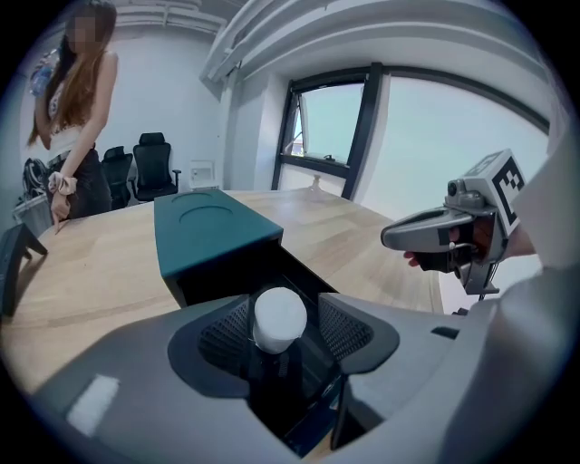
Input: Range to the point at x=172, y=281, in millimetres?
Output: Approximately 97 millimetres
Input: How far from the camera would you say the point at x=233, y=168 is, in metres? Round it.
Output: Approximately 1.86 metres
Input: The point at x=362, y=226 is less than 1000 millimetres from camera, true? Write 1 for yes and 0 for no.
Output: 1
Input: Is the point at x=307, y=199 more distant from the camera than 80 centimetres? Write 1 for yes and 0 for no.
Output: 0
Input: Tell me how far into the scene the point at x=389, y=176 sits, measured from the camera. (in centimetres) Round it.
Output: Approximately 82 centimetres
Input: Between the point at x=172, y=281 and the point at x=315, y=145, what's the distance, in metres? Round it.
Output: Approximately 1.74 metres
